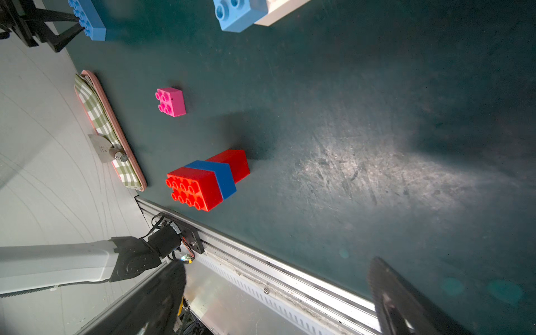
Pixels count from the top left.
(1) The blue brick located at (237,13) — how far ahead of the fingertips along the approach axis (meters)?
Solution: 0.096 meters forward.
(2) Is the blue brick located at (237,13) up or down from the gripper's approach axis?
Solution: Move the gripper up.
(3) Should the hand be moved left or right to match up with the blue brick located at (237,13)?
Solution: The blue brick located at (237,13)? left.
